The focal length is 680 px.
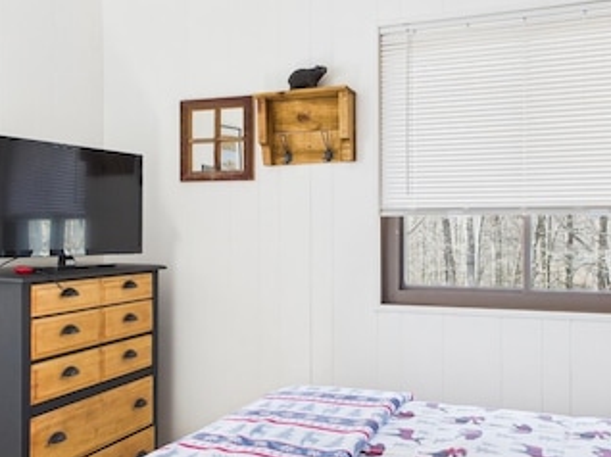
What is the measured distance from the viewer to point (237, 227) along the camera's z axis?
329cm

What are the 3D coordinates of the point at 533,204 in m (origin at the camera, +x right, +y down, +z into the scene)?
(0.94, -0.10, 2.81)

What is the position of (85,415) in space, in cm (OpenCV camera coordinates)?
(-84, 72, 262)

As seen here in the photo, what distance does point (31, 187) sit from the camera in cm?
264

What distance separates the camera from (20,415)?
7.62 feet

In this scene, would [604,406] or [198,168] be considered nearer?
[604,406]

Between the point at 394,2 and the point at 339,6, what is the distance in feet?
0.85

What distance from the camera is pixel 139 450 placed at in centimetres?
294

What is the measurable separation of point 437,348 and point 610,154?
1.06 meters

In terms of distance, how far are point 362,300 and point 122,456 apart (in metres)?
1.21

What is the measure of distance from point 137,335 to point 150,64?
1407mm

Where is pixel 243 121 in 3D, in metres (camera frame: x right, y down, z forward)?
(-0.30, -0.51, 3.29)

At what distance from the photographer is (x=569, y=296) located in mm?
2832

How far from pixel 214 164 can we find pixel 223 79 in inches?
16.3

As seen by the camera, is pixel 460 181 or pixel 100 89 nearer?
pixel 460 181

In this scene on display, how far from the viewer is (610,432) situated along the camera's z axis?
1910 millimetres

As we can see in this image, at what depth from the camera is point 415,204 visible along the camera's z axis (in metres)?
3.00

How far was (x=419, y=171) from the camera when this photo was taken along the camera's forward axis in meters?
3.00

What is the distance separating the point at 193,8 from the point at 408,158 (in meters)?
1.33

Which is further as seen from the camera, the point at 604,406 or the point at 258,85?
the point at 258,85

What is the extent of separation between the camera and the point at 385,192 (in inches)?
120
